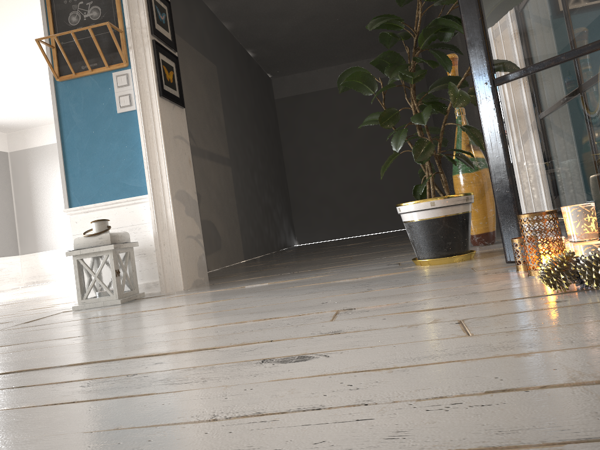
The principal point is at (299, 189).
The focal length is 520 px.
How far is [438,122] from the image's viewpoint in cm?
801

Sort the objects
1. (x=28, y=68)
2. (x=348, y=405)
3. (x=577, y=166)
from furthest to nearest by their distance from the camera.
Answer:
(x=28, y=68) > (x=577, y=166) > (x=348, y=405)

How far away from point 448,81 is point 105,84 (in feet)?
6.81

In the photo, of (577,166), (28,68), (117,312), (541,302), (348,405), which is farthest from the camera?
(28,68)

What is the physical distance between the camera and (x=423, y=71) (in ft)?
7.16

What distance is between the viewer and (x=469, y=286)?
1.55 meters

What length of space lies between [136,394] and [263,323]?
0.58 meters

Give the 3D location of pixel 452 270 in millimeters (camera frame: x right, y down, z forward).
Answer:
(594, 315, 2018)

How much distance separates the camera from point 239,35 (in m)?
7.09

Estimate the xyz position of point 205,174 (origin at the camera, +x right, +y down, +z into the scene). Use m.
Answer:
(-0.92, -0.15, 5.04)

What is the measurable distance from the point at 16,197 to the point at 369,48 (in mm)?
7258

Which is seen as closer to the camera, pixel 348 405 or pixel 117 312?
pixel 348 405

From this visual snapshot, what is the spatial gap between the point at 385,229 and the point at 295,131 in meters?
2.32

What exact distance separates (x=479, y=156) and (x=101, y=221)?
2160mm

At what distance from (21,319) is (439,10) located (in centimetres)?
536

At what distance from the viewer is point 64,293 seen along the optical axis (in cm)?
479

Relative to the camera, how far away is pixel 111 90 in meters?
3.22

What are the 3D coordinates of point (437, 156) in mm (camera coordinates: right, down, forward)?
(638, -153, 2408)

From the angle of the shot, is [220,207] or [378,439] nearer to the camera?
[378,439]

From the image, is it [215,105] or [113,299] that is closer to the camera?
[113,299]

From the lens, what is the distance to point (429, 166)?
7.95 feet

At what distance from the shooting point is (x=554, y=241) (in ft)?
4.90

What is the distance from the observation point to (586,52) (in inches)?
63.0
